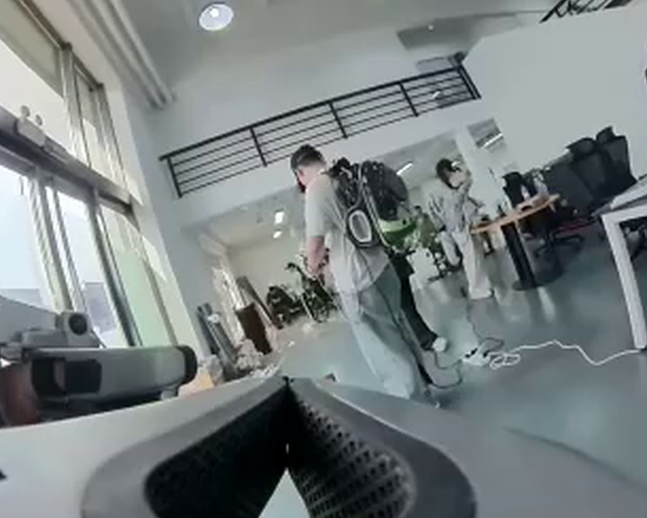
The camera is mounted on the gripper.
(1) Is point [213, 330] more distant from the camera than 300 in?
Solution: no
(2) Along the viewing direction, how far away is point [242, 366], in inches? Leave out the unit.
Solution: 171.4
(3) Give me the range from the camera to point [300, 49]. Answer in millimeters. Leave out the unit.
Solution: 5278
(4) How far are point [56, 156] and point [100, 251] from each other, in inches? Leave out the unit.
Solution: 37.1
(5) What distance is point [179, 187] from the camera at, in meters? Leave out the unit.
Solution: 4.852
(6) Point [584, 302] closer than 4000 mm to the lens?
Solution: yes
